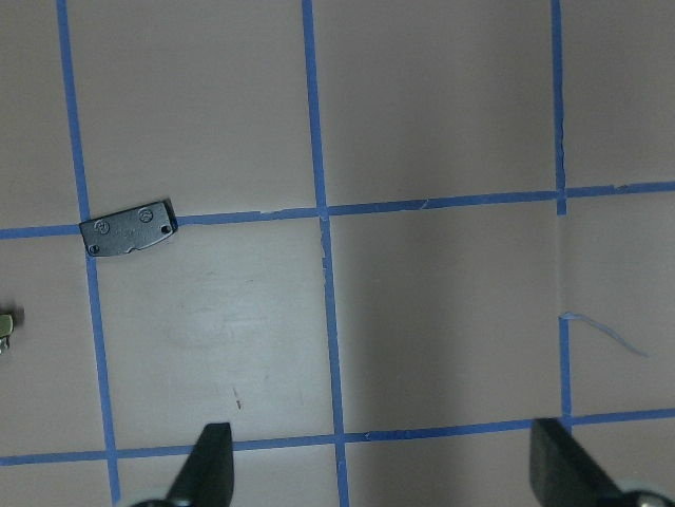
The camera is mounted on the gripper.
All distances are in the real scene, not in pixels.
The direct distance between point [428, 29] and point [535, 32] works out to 11 cm.
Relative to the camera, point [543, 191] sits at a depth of 50 cm.
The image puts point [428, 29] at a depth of 48 cm.
